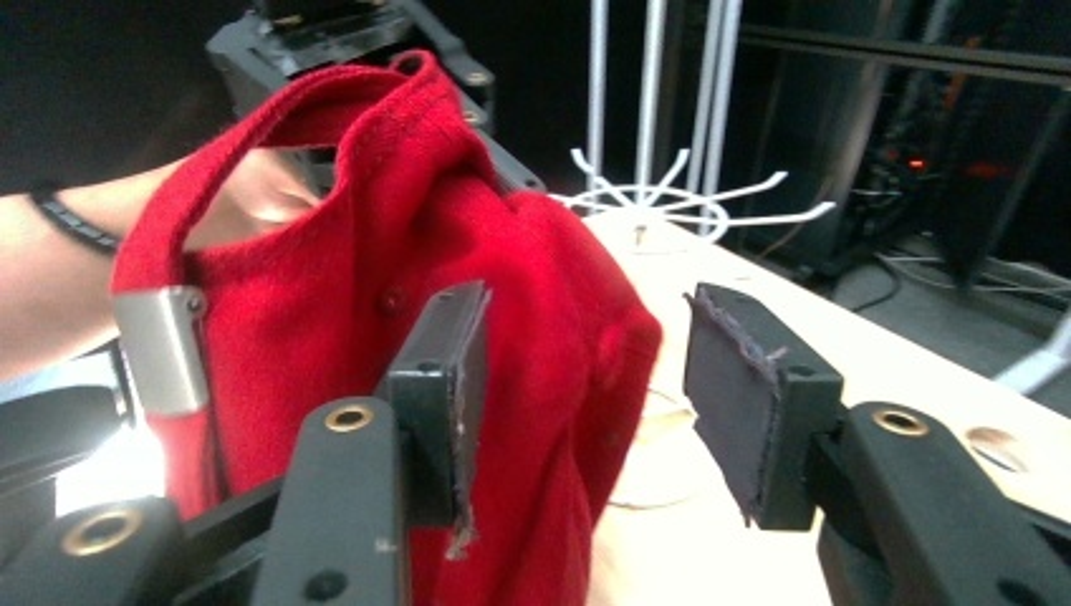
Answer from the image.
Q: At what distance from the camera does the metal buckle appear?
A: 4.7 inches
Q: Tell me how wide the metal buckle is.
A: 0.7 inches
